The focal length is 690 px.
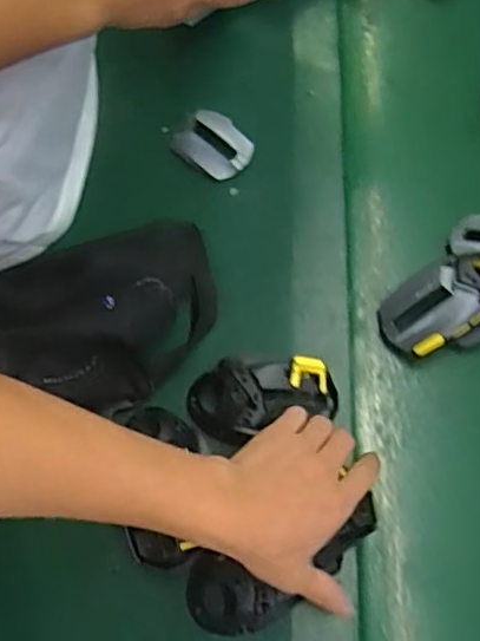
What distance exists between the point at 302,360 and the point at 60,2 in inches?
12.65

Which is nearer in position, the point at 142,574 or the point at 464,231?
the point at 142,574

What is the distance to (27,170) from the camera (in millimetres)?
538

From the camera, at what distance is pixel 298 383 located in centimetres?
56.1

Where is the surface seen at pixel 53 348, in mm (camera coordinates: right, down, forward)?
(-144, 21, 540)

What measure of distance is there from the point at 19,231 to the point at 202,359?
0.631ft

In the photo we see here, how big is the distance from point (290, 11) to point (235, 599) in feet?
1.84

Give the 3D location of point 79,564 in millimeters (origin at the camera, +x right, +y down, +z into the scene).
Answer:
(-125, 188, 561)

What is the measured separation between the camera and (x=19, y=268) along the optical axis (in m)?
0.61

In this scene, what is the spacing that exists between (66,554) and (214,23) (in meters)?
0.52

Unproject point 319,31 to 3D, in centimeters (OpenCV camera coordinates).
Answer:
(8.5, -30.9, 70.9)

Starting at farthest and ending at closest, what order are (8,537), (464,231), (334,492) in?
(464,231) → (8,537) → (334,492)

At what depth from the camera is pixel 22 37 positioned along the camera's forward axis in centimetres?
38.3

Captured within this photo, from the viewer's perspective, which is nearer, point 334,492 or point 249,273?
point 334,492

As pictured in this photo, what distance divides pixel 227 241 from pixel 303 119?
15.4 centimetres

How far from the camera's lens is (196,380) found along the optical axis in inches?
23.07

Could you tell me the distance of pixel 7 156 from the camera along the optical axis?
1.681 feet

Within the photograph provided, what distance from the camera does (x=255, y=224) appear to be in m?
0.64

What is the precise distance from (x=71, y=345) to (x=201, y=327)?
11.6 centimetres

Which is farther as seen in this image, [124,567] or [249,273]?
[249,273]

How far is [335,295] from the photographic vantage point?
0.61 metres

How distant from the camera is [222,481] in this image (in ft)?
1.39

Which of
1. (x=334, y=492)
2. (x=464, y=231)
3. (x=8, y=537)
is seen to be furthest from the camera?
(x=464, y=231)
